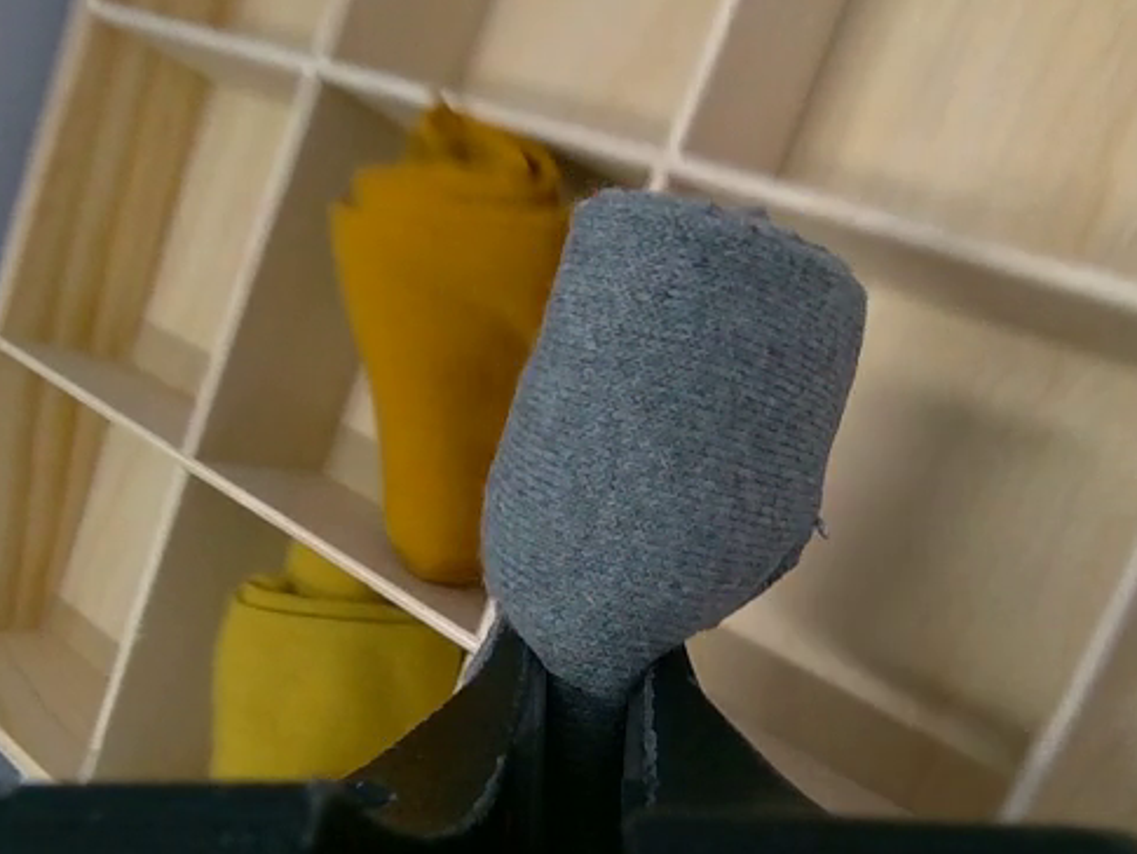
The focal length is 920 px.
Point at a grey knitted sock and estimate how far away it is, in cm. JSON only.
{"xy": [657, 475], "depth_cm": 10.9}
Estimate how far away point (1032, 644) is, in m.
0.192
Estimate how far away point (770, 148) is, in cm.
21.4
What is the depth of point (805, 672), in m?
0.213
